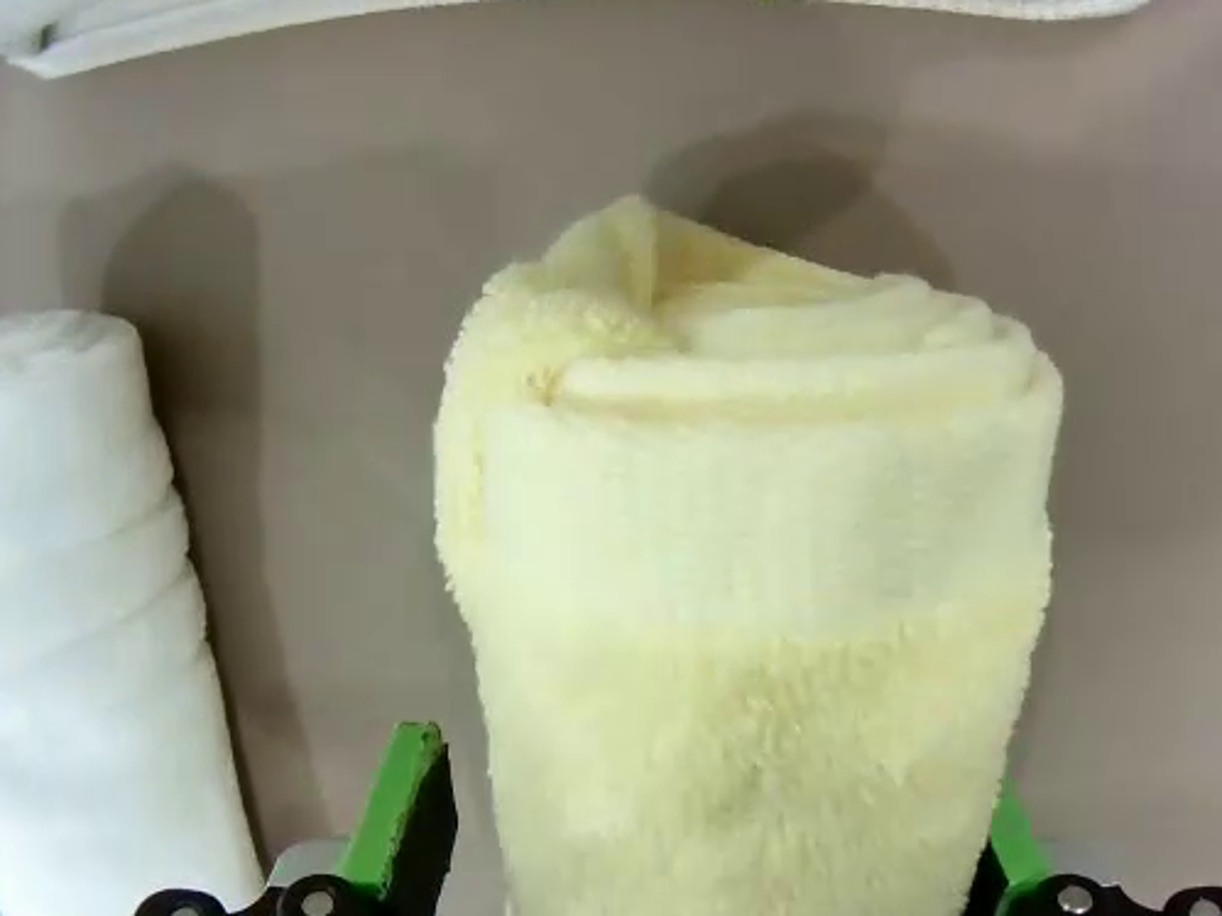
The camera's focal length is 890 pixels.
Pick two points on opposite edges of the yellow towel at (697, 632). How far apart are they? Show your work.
Real size ≈ 6.1 cm
Endpoints: (469, 628), (1037, 639)
Size in the image = sqrt((1037 - 469)^2 + (639 - 628)^2) = 568 px
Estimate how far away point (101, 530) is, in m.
0.15
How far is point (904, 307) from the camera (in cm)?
9.3
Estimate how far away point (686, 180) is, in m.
0.14
